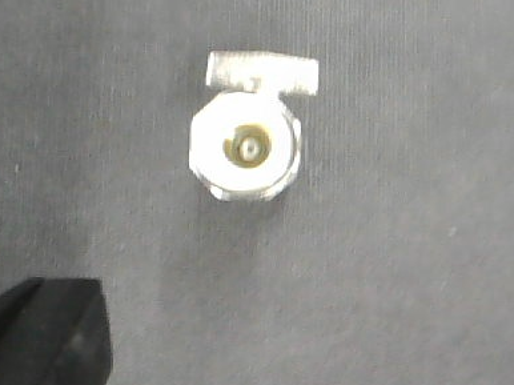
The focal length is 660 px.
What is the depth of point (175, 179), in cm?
31.6
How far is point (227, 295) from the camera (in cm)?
31.1
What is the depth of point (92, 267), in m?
0.309
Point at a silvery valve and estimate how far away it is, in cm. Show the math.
Pixel: (245, 133)
Endpoints: (198, 112), (300, 137)
Apparent size = sqrt((300 - 198)^2 + (137 - 112)^2) = 105 px
True size ≈ 3.9 cm
Depth = focal length * true size / apparent size = 660 * 3.9 / 105 = 24.5 cm
